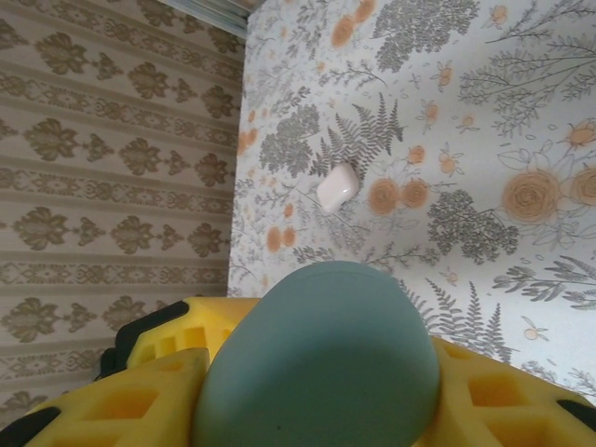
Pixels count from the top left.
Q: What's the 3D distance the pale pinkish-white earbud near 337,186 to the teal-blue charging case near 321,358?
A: 36.6 centimetres
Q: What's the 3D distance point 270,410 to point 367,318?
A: 2.6 centimetres
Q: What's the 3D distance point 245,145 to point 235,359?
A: 62.1 centimetres
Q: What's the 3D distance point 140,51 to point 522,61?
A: 62.4 centimetres
